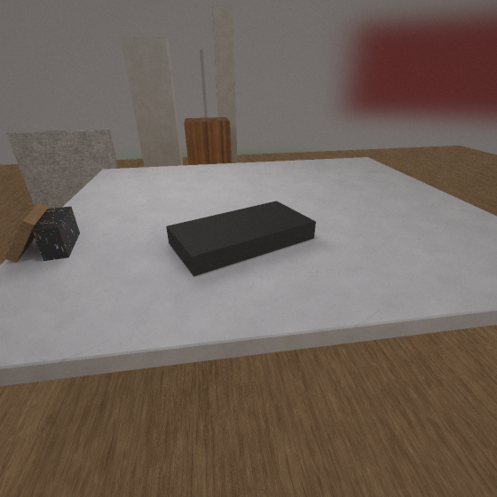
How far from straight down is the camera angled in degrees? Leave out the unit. 60
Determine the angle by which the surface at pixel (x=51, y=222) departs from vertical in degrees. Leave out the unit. 90
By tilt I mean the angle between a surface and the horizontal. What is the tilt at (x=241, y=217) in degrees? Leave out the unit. 0
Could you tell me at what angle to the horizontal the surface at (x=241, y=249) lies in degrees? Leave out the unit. 90
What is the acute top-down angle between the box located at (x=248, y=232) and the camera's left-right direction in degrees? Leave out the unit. 30
